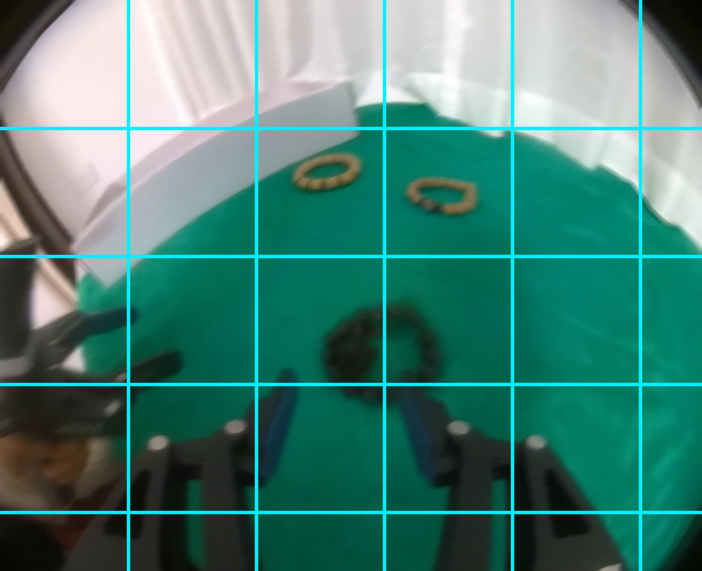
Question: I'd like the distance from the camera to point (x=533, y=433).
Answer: 5 inches

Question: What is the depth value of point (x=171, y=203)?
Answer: 12 inches

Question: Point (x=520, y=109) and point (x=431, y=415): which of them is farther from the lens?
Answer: point (x=520, y=109)

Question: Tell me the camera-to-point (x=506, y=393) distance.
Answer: 5 inches

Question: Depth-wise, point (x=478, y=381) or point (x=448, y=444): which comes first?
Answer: point (x=448, y=444)

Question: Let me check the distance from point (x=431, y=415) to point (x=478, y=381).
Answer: 3 inches

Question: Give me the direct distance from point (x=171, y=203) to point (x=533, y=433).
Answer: 18 inches

